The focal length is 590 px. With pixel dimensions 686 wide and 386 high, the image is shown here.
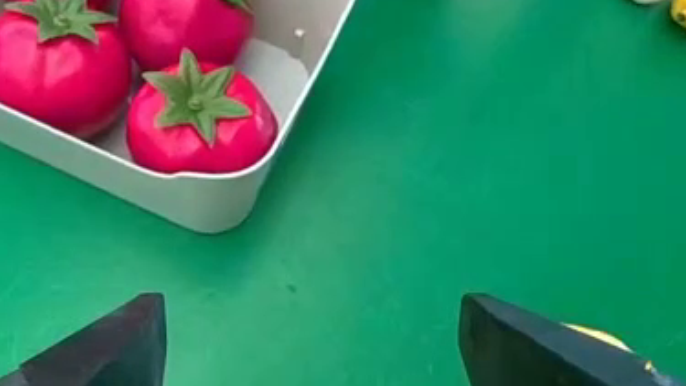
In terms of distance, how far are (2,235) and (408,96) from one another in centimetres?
23.6

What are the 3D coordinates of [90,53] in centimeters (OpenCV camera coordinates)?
(-11.3, -6.3, 25.7)

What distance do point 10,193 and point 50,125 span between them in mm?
53

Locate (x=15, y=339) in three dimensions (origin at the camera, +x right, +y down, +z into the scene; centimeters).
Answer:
(-15.2, 6.8, 25.4)

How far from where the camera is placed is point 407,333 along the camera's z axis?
0.30 meters

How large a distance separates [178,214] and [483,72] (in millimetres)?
210

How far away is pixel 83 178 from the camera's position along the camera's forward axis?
284 mm

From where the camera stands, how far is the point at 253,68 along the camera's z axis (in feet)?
1.11

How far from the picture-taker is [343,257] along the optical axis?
12.10 inches

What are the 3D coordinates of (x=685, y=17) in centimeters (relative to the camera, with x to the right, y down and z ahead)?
(21.4, -11.0, 41.3)

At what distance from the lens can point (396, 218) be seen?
1.061 feet

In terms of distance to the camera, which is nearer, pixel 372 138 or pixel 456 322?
pixel 456 322

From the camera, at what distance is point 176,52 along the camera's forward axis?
0.28m

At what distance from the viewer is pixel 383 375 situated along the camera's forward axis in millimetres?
285

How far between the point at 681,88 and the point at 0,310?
0.42 metres

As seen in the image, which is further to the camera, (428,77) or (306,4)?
(428,77)

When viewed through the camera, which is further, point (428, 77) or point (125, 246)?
point (428, 77)

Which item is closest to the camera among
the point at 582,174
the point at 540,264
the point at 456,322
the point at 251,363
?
the point at 251,363

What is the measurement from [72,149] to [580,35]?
0.32 meters

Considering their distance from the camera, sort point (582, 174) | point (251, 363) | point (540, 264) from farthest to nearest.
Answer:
point (582, 174)
point (540, 264)
point (251, 363)

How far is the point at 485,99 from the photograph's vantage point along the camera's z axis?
371 millimetres

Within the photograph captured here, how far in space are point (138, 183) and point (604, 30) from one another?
1.048 ft

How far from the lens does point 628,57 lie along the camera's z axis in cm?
40.9
